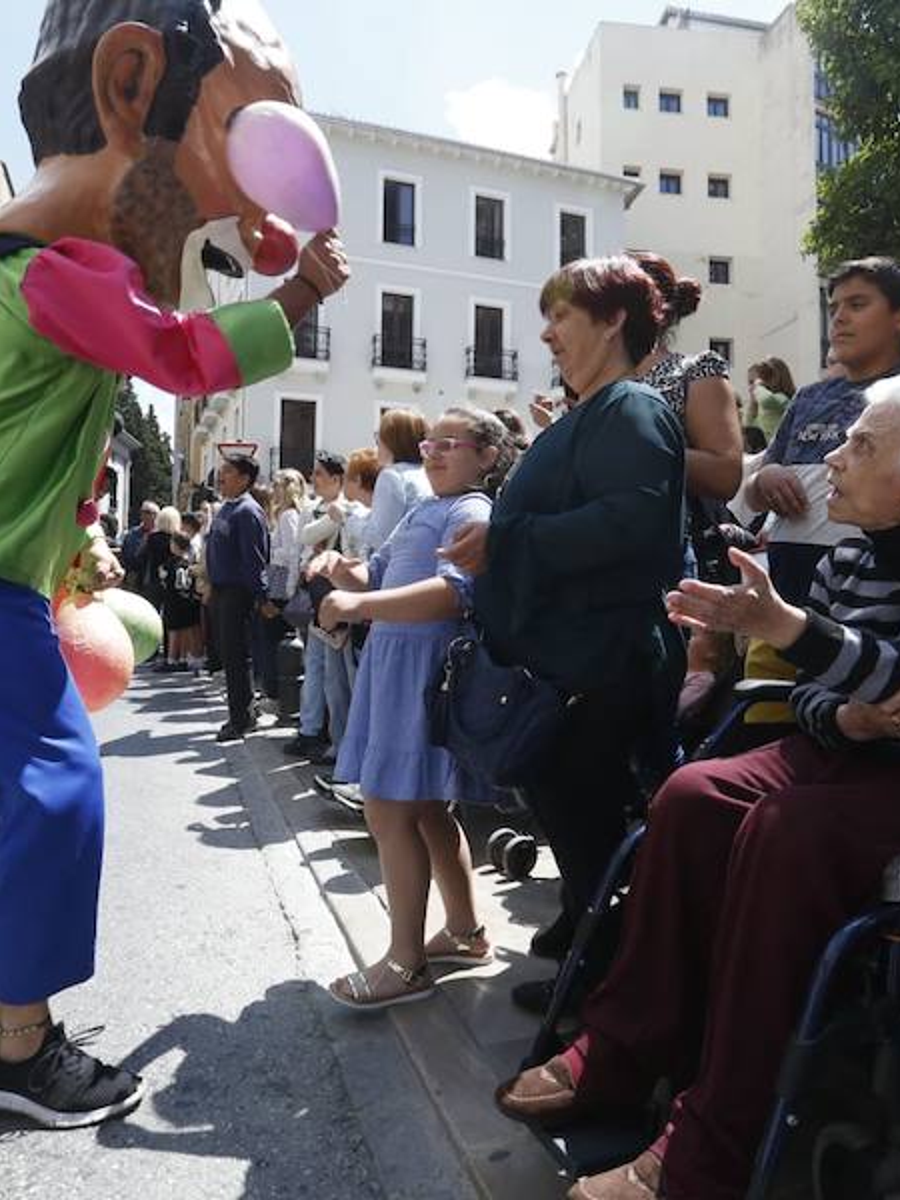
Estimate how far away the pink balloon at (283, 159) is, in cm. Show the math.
Endpoints: (291, 104), (291, 228)
Real size: about 26.6 cm
Size in the image = 228 - 104 = 124 px
Focal length: about 1030 px
Depth = focal length * real size / size in the image = 1030 * 26.6 / 124 = 221.0 cm
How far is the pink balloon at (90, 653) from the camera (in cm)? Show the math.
Endpoints: (74, 596), (115, 701)
Real size: about 31.8 cm
Size in the image = sqrt((115 - 74)^2 + (701 - 596)^2) = 113 px
Depth = focal length * real size / size in the image = 1030 * 31.8 / 113 = 289.9 cm
